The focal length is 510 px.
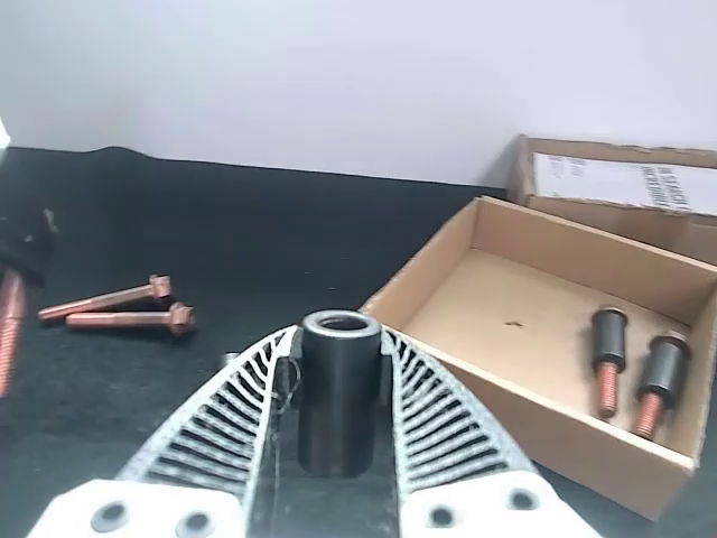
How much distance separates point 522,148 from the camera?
411 millimetres

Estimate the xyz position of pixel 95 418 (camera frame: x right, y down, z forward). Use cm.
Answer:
(-13.6, 8.2, 26.7)

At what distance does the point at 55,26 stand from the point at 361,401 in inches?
17.57

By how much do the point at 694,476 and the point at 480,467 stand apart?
0.703ft

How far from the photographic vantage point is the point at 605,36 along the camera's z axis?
0.372 metres

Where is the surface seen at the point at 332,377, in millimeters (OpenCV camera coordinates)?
(-5, 27, 118)

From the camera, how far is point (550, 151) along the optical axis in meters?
0.423

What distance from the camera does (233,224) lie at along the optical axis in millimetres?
423

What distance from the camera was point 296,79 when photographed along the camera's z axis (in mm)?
421

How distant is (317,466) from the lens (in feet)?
0.406

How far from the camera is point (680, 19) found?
1.178 ft

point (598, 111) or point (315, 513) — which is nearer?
point (315, 513)

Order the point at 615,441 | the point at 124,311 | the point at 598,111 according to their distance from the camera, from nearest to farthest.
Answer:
the point at 615,441 → the point at 124,311 → the point at 598,111

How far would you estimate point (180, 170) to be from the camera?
500mm

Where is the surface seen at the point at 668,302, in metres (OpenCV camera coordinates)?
(0.190, 0.025, 0.311)

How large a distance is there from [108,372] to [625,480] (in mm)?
270

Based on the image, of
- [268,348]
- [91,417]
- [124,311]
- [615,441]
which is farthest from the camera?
[124,311]

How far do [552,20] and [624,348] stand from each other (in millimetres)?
239

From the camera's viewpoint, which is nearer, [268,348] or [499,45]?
[268,348]

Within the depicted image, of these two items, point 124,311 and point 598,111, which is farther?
point 598,111

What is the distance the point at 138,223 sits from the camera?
1.387 feet

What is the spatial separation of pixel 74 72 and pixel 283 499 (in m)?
0.400

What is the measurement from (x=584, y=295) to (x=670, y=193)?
0.110 meters
